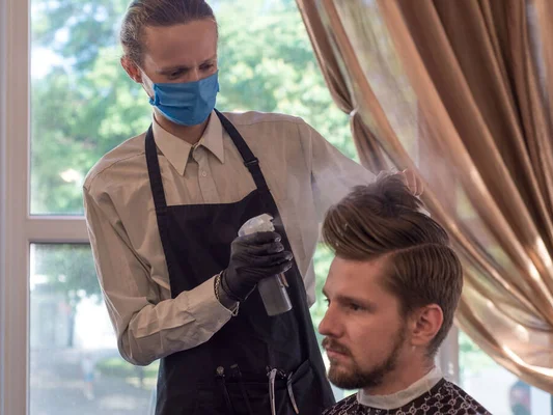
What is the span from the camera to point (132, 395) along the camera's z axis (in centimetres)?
281

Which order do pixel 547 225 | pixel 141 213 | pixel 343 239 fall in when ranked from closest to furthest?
pixel 343 239 → pixel 141 213 → pixel 547 225

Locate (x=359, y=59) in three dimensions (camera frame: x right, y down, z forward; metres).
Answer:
(0.28, -0.49, 2.61)

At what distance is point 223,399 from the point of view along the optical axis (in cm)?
190

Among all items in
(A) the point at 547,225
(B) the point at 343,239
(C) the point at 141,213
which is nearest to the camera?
(B) the point at 343,239

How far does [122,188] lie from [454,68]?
1.23 meters

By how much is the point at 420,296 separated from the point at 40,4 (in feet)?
6.24

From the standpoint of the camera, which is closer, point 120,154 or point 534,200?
point 120,154

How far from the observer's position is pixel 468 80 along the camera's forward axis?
2.65 metres

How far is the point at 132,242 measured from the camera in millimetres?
1949

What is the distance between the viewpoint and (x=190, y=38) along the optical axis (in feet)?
5.92

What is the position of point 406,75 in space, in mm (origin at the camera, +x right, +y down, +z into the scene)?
(431, -440, 2591)

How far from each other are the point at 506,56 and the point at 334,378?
1532 millimetres

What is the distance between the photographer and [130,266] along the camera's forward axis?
1944 mm

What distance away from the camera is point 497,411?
292 cm

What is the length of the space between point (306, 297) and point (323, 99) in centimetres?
102

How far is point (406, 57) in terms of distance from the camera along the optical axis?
258 centimetres

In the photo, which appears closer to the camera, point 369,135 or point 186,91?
point 186,91

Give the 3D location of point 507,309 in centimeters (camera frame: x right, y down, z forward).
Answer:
(79, 35, 265)

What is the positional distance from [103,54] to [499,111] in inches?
55.5

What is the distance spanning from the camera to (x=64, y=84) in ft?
9.23

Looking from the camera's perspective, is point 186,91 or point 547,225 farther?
point 547,225

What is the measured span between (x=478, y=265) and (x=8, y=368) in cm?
166
